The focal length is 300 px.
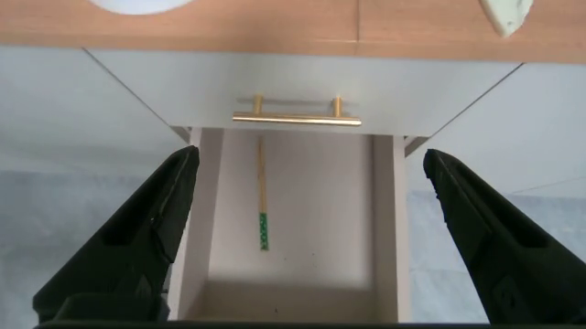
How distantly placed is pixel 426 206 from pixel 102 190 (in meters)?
0.98

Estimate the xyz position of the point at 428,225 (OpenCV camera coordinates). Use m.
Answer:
(0.393, 0.175, 0.852)

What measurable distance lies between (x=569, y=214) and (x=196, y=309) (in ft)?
3.21

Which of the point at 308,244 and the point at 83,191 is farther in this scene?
the point at 83,191

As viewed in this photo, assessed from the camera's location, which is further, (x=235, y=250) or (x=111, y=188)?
(x=111, y=188)

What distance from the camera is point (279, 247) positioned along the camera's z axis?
54.2 cm

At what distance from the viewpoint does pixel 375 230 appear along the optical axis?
0.54 metres

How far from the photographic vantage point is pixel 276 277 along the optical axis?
0.54 meters

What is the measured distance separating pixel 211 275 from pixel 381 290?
297mm

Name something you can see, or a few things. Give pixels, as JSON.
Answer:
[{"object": "gold handle", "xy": [295, 116]}]

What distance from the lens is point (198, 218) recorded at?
0.47 meters

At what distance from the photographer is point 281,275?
0.54 meters

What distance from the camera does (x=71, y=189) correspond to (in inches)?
36.81

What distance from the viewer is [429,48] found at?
0.22 meters

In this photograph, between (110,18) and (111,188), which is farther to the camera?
(111,188)

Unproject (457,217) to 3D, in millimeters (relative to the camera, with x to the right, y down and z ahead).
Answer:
(56, 18, 100)

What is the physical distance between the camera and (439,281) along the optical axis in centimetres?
83.3
